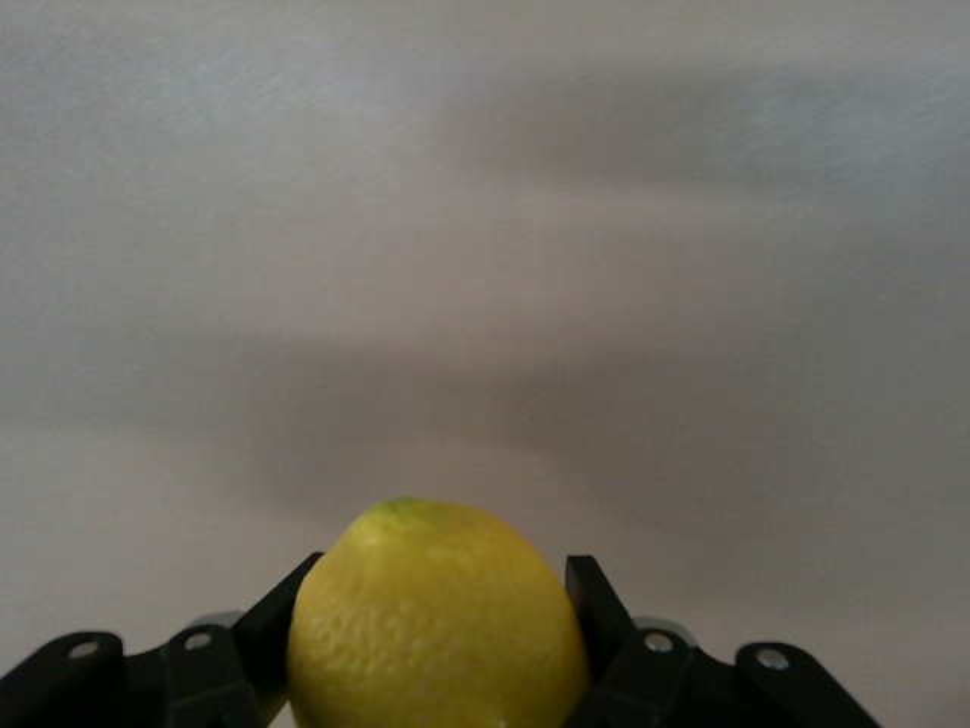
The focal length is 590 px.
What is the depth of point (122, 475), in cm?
25.4
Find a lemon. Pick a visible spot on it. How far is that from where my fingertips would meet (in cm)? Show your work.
Where the fingertips would meet: pixel (452, 592), depth: about 16.4 cm
Lemon: pixel (437, 619), depth: about 10.5 cm
Ahead = object depth - fingertip depth = 10.5 - 16.4 = -5.9 cm
Right of the fingertips: about 0.1 cm
Down from the fingertips: about -1.8 cm
Straight-line distance = sqrt(ahead^2 + right^2 + down^2) = sqrt((-5.9)^2 + 0.1^2 + (-1.8)^2) = 6.2 cm
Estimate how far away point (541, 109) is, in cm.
19.7
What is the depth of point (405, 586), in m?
0.109
